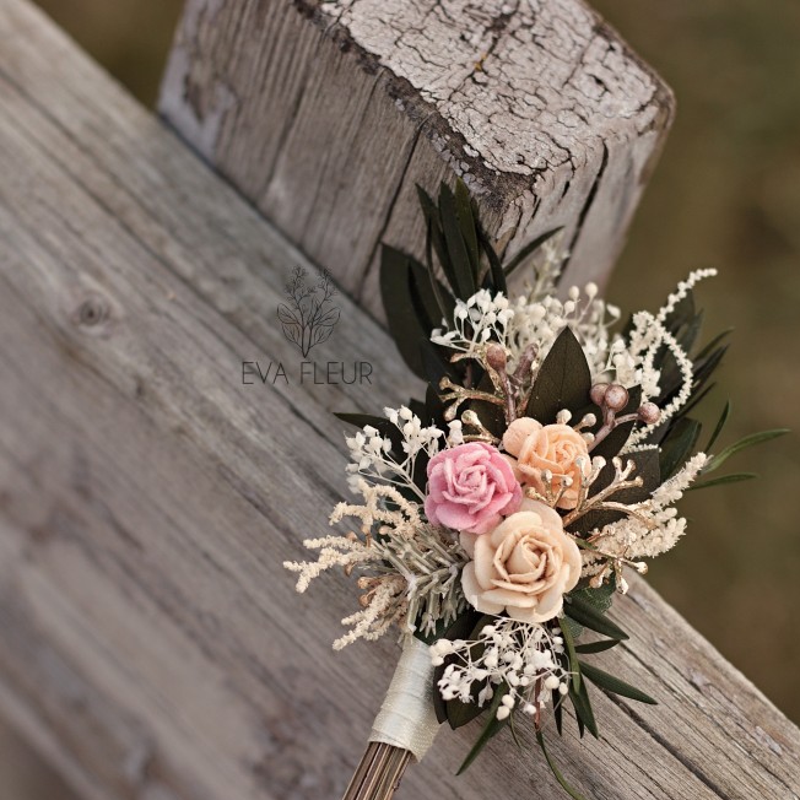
(1) how long is the white ribbon wrap actually, not in the image
Solution: 22 millimetres.
(2) For a 11 millimetres opening, is the white baby's breath seen at [504, 665] narrow enough? Return a boolean.
Solution: False
(3) What's the grasp width for the white ribbon wrap?
Solution: 10 millimetres.
(4) Estimate, in the real 3D scene, the distance from the ribbon-wrapped handle seen at [371, 789] to the white baby's breath seen at [504, 665].
Solution: 38 millimetres.
